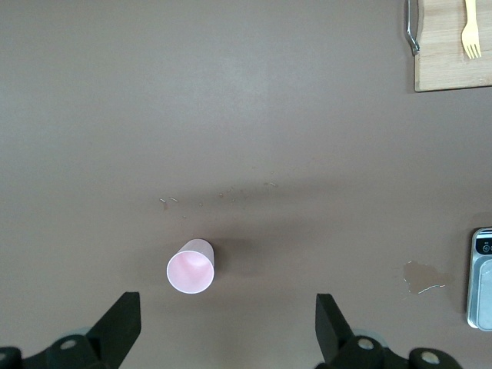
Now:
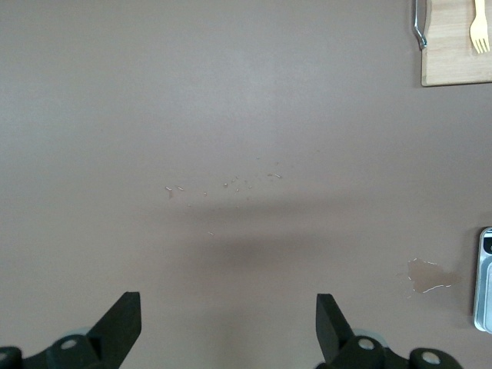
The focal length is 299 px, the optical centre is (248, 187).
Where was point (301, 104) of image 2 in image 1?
[296, 112]
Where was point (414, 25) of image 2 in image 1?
[407, 31]
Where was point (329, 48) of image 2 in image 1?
[323, 54]
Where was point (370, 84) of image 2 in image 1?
[365, 90]
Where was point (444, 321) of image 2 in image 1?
[439, 320]
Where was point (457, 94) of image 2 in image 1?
[449, 99]
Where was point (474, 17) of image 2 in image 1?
[466, 22]
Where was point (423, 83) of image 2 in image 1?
[417, 89]
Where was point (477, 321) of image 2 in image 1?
[470, 319]
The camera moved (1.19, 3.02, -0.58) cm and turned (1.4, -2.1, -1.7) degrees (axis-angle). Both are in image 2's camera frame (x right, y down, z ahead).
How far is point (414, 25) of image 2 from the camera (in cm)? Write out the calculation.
Same point in image 1: (407, 31)
Lens distortion: small
Without the rotation = (407, 31) rotated by (-1.4, 2.1, 1.7) degrees = (424, 42)
Parallax in y = 42 − 25 = 17 px
Pixels from centre = 42 − 187 = -145 px
Depth = (focal length × move down − pixels from centre × move ahead) ÷ parallax = (299 × 3.02 − (-145) × (-0.58)) ÷ 17 = (902.98 − 84.1) ÷ 17 = 818.88 ÷ 17 = 48.2 cm
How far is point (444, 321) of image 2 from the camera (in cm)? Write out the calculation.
Same point in image 1: (439, 320)
Lens distortion: small
Without the rotation = (439, 320) rotated by (-1.4, 2.1, 1.7) degrees = (453, 338)
Parallax in y = 338 − 321 = 17 px
Pixels from centre = 338 − 187 = 151 px
Depth = (focal length × move down − pixels from centre × move ahead) ÷ parallax = (299 × 3.02 − 151 × (-0.58)) ÷ 17 = (902.98 − (-87.58)) ÷ 17 = 990.56 ÷ 17 = 58.3 cm
